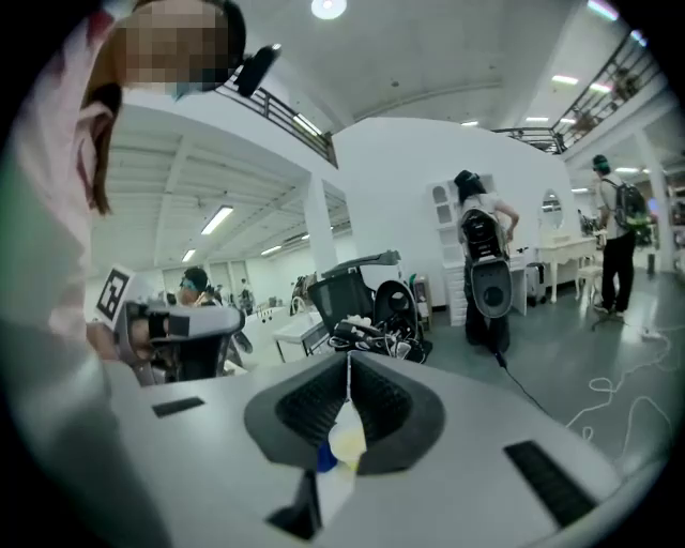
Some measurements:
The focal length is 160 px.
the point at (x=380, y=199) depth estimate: 2.4 m
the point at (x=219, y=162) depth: 1.4 m
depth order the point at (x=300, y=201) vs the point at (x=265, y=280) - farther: The point at (x=265, y=280)
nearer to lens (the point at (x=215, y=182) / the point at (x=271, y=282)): The point at (x=215, y=182)
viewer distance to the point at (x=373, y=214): 2.5 m
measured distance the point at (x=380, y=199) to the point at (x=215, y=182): 2.5 m
